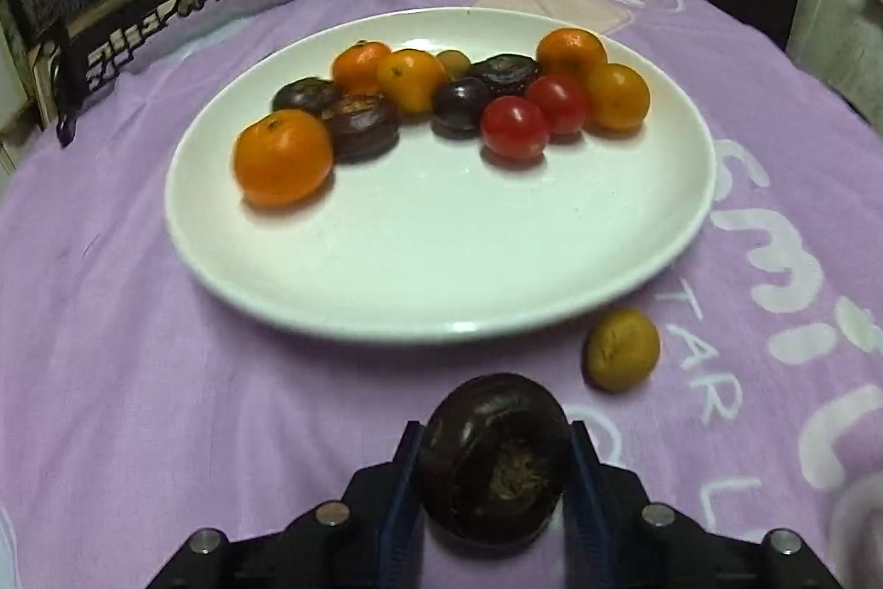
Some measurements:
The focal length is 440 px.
The small brownish-yellow fruit @ x=622, y=348 width?
[A] 0.9 inches
[B] 0.5 inches
[C] 1.8 inches
[D] 0.2 inches
[A] 0.9 inches
whats closer to the camera the white plate or the small brownish-yellow fruit @ x=622, y=348
[A] the white plate
[B] the small brownish-yellow fruit
[B] the small brownish-yellow fruit
Not the pixel distance, the real one: how far is the white plate @ x=428, y=242 from the small brownish-yellow fruit @ x=622, y=348?
[A] 3.3 inches
[B] 6.4 inches
[C] 1.7 inches
[A] 3.3 inches
